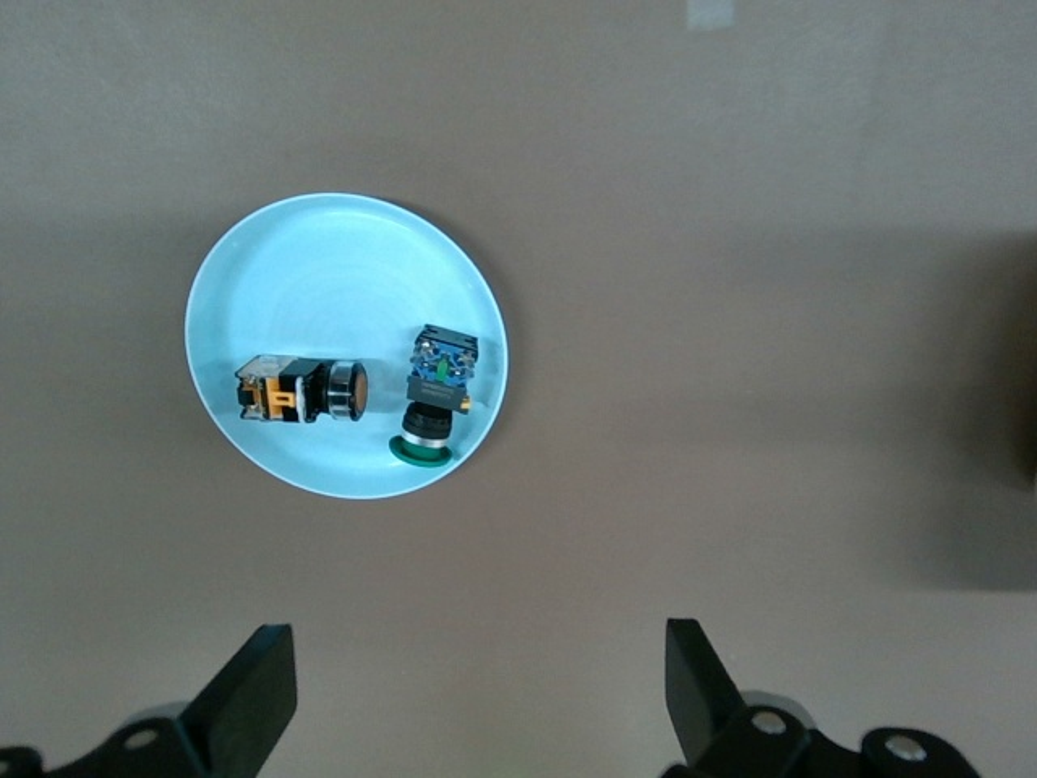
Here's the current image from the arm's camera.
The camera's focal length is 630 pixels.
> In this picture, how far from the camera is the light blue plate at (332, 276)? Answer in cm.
Roughly 36.4 centimeters.
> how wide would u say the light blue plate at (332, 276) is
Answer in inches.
About 7.3 inches across.
